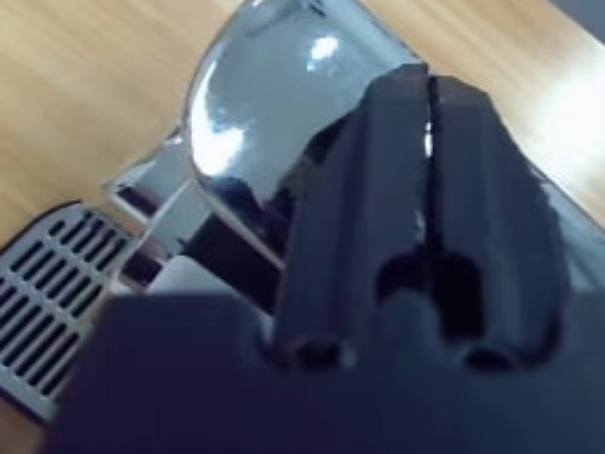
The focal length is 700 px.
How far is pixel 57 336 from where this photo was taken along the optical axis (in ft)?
0.971

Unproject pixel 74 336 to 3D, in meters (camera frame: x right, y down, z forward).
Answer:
(-0.088, 0.042, 0.298)

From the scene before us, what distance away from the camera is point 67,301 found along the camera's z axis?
0.988 feet

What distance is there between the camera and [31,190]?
336 millimetres

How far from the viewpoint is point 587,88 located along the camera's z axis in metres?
0.465

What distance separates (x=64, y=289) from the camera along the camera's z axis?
0.301 meters

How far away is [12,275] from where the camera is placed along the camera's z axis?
0.298 metres

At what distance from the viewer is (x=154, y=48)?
1.242 ft

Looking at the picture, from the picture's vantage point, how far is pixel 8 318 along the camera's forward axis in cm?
29.4

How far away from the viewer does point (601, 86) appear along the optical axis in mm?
470
